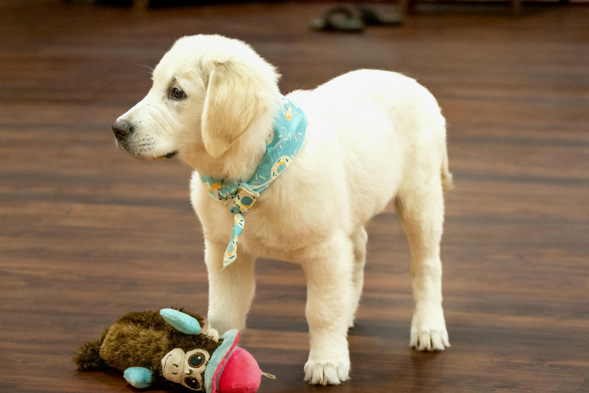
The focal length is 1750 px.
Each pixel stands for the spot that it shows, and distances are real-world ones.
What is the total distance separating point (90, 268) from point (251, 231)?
5.89 ft

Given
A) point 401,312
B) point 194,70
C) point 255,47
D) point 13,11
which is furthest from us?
point 13,11

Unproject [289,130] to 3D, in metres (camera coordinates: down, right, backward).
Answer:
(-0.15, -0.01, -3.98)

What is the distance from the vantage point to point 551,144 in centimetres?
850

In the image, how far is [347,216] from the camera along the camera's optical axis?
14.0ft

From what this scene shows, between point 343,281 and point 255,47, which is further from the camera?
point 255,47

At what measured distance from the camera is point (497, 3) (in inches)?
685

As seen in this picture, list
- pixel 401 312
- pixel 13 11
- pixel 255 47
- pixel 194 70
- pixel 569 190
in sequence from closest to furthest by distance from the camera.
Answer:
1. pixel 194 70
2. pixel 401 312
3. pixel 569 190
4. pixel 255 47
5. pixel 13 11

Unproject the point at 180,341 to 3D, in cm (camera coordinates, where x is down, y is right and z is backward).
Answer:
(34, -27, -409)

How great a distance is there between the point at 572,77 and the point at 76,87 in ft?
10.5

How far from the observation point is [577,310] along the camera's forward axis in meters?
5.07

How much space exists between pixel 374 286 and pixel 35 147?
3376mm

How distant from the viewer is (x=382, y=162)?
4.44 m

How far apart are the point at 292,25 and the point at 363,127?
10.8 m

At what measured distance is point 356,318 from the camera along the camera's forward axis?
199 inches

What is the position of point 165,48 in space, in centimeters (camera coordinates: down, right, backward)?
(-111, -97, -1309)

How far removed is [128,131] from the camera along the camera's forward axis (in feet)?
12.6

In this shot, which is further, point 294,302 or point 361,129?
point 294,302

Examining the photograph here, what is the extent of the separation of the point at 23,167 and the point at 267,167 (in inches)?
162

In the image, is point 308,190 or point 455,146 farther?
point 455,146

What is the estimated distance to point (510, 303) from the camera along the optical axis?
17.1ft

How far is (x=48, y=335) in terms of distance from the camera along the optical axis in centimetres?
479

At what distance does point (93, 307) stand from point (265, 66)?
56.4 inches
